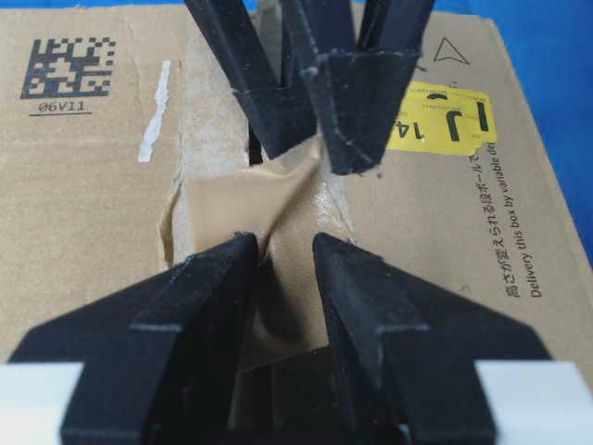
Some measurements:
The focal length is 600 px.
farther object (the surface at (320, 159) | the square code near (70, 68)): the square code near (70, 68)
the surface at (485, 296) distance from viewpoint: 18 centimeters
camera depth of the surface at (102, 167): 19 centimeters
